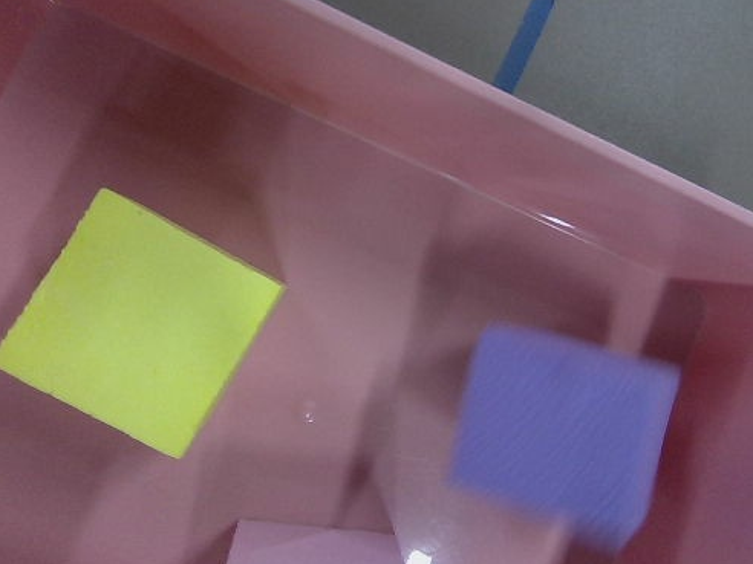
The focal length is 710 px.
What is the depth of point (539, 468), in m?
0.249
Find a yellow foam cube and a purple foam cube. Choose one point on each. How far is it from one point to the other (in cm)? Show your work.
Yellow foam cube: at (136, 329), depth ≈ 21.8 cm
Purple foam cube: at (562, 427), depth ≈ 25.0 cm
Offset across the image ≈ 14.0 cm
Depth offset = 25.0 − 21.8 = 3.2 cm
Total distance = √(offset across the image² + depth offset²) = √(14.0² + 3.2²) = 14.4 cm
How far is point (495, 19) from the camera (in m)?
0.312
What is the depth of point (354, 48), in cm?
20.6
